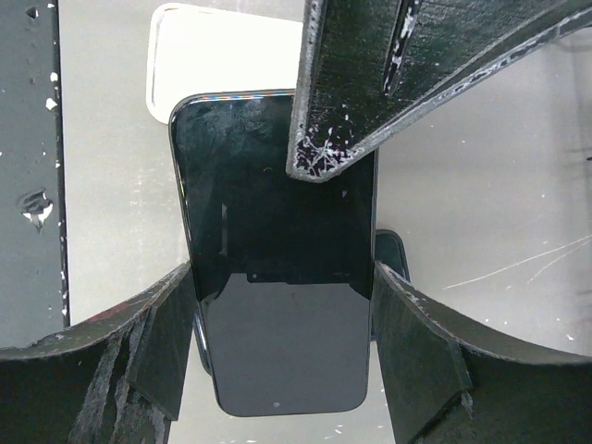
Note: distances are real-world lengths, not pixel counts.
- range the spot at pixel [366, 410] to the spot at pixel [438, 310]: 202 millimetres
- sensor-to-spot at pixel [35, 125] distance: 225 millimetres
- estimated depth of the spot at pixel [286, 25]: 251 millimetres
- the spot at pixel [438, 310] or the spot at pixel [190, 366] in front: The spot at pixel [438, 310]
